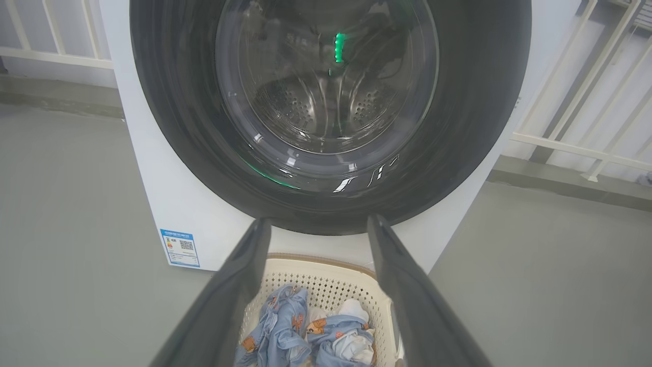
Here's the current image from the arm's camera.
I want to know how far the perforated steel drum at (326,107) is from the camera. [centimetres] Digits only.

41.1

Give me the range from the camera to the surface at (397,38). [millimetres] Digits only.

332

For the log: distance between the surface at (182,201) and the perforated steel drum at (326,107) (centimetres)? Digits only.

31.7

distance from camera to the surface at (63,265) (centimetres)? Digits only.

54.9

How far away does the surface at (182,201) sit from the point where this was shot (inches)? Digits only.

18.3

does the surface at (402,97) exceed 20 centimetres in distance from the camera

Yes.

